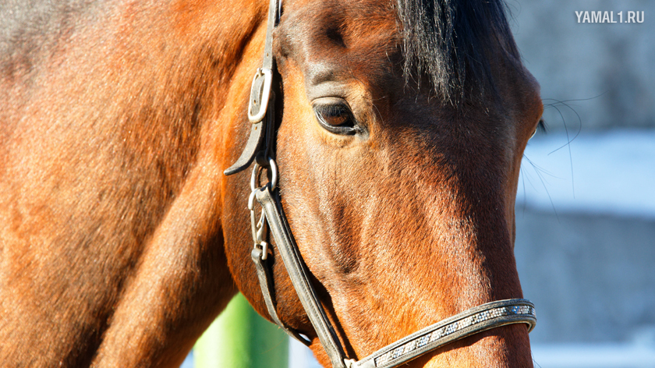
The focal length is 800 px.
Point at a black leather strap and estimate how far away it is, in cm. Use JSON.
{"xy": [267, 293], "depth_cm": 72.4}
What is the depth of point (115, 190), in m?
0.757
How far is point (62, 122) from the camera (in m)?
0.770
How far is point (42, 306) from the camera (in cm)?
74.5
